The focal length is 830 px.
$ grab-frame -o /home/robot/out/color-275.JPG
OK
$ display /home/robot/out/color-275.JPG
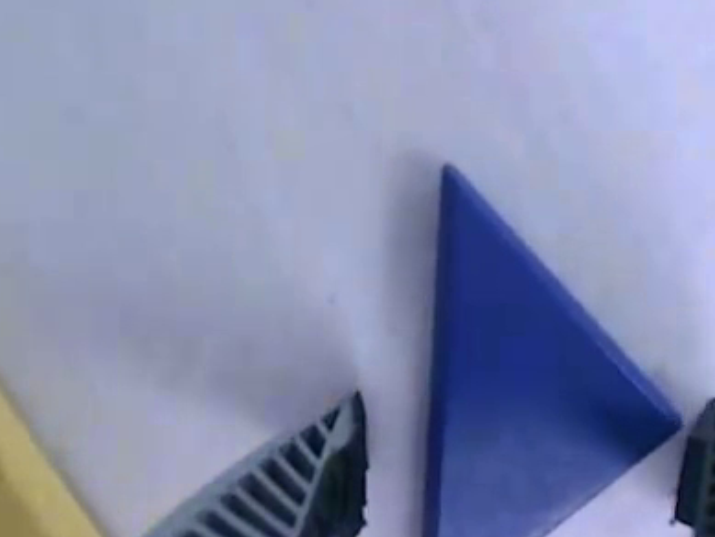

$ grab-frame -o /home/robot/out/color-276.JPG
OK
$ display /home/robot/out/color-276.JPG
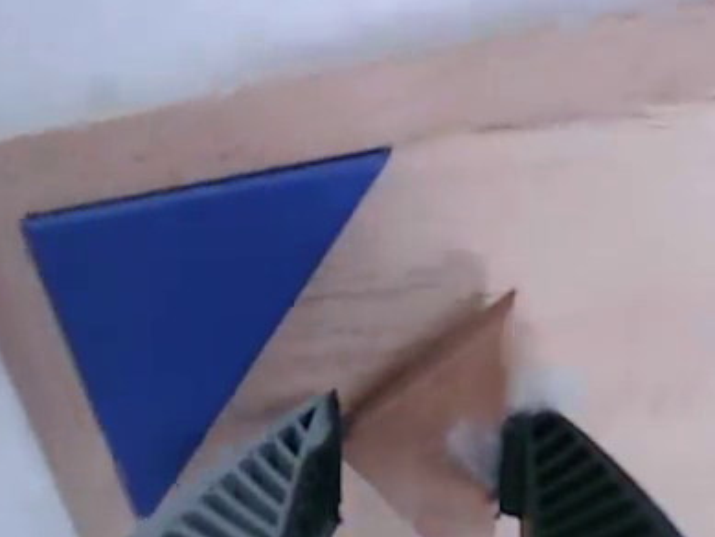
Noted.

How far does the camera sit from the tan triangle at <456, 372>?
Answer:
11.7cm.
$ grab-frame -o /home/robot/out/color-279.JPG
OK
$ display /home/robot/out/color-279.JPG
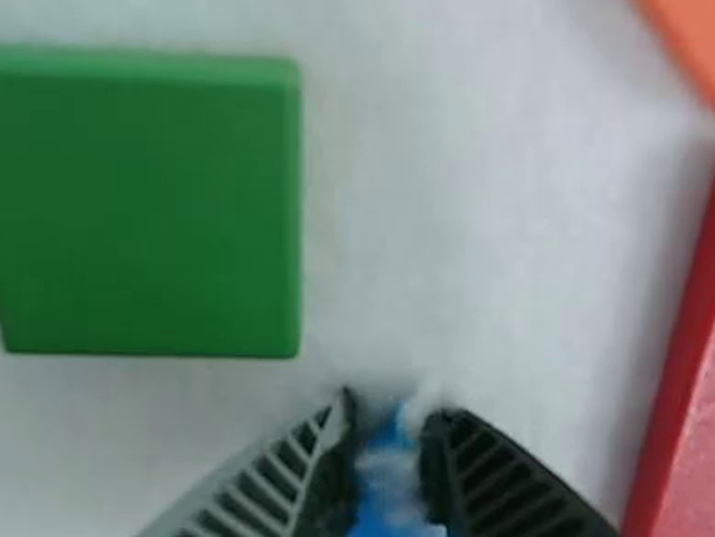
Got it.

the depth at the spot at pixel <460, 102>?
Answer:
10.0cm.
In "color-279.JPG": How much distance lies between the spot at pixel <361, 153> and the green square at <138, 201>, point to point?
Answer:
2.7cm.
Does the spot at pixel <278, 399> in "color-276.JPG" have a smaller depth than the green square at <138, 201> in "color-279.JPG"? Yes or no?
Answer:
No.
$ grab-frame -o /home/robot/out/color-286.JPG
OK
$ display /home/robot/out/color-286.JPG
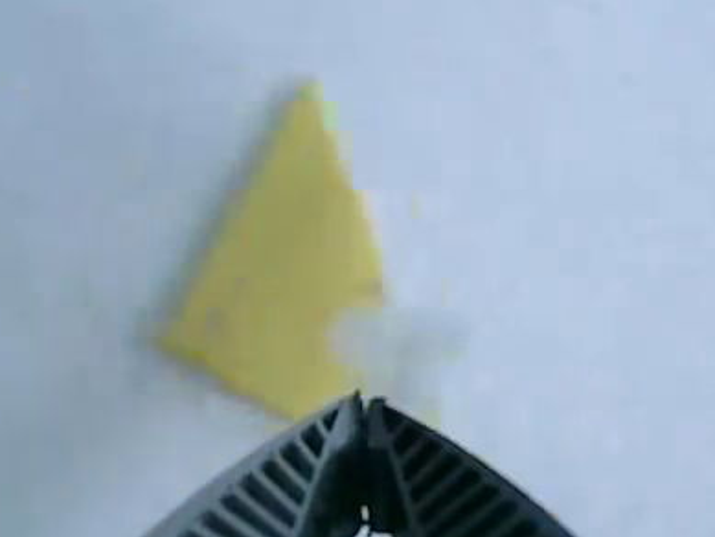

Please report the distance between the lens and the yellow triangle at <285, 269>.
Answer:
17.7cm.
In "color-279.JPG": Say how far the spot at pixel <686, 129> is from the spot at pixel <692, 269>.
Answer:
2.0cm.
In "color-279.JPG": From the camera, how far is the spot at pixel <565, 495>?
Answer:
10.0cm.
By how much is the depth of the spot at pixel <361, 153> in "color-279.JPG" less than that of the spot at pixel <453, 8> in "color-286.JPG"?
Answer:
9.8cm.
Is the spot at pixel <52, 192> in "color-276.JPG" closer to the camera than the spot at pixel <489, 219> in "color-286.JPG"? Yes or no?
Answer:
Yes.
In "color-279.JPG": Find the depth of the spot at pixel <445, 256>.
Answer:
10.9cm.
